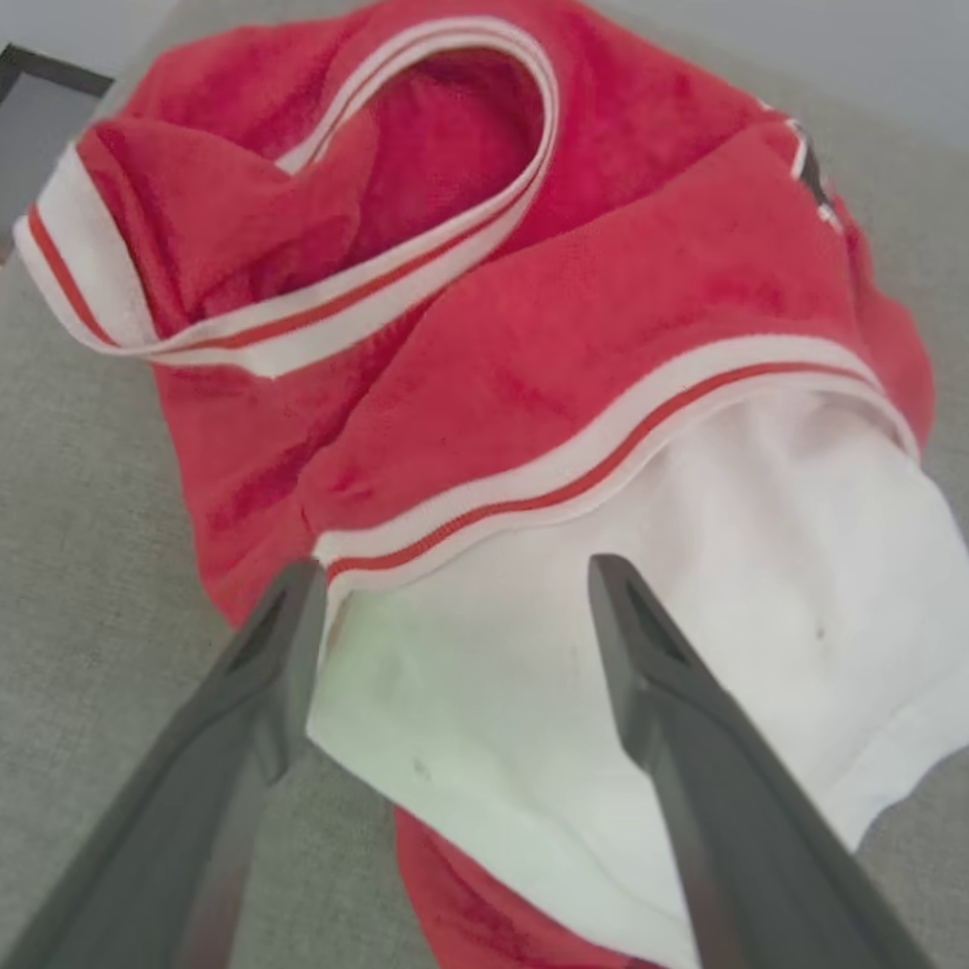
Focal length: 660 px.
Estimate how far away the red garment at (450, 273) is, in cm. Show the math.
Physical size ≈ 15.5 cm
Endpoints: (129, 356), (821, 179)
Size in pixels = √((821 − 129)² + (356 − 179)²) = 714 px
Depth = focal length × physical size / size in pixels = 660 × 15.5 / 714 = 14.3 cm
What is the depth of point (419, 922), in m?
0.150
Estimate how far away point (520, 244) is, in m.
0.152
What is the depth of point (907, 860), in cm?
16.0
